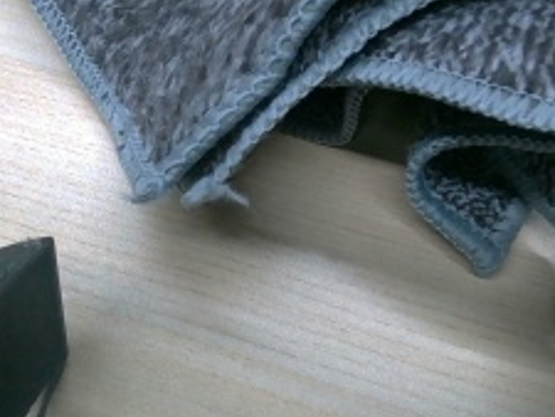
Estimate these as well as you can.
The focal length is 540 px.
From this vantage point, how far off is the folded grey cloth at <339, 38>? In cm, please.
8.6 cm

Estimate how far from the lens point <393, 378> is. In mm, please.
97 mm

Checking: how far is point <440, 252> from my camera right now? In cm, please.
10.9 cm

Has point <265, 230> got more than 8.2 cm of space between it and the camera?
yes

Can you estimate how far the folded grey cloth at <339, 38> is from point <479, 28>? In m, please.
0.022 m

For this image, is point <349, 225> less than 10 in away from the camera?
yes

